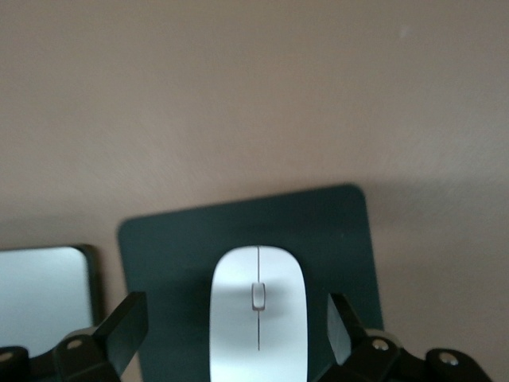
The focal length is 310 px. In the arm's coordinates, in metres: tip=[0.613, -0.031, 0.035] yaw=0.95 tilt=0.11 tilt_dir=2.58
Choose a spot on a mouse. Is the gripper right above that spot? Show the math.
Mouse: pixel (258, 312)
Where the gripper would land: (239, 300)
Gap right in the picture ≈ 0.010 m
Gap up in the picture ≈ -0.007 m
Picture right, in the arm's axes = (cos(yaw), sin(yaw)) = (cos(0.95), sin(0.95)) = (0.582, 0.813)
Picture up, in the arm's axes = (-sin(yaw), cos(yaw)) = (-0.813, 0.582)
Move = gap right × picture right + gap up × picture up = 0.010 × (0.582, 0.813) + (-0.007) × (-0.813, 0.582) = (0.012, 0.004) m
New position = tip + move = (0.613, -0.031) + (0.012, 0.004) = (0.625, -0.027) m
Length of the move = √(0.012² + 0.004²) = 0.013 m
Lined up (within 0.02 m)? 0.013 < 0.02, so yes
